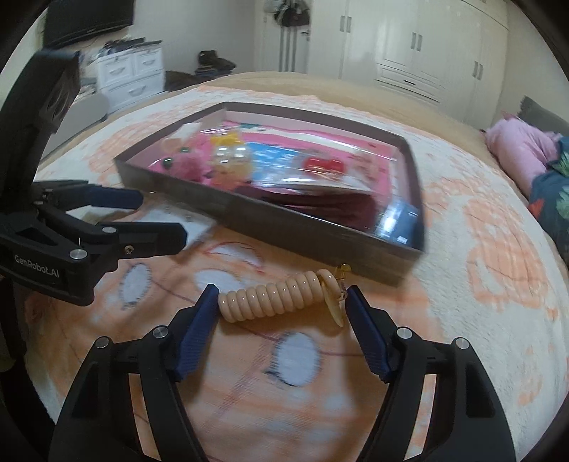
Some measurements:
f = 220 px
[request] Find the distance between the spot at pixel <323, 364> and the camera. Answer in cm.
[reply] 9.9 cm.
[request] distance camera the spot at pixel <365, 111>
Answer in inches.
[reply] 19.1 in.
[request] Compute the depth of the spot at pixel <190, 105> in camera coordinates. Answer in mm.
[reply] 437 mm.
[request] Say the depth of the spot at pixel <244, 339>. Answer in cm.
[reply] 10.7 cm.
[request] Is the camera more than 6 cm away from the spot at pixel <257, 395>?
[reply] Yes.
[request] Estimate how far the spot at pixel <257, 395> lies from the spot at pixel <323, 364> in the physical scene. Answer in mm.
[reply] 38 mm.
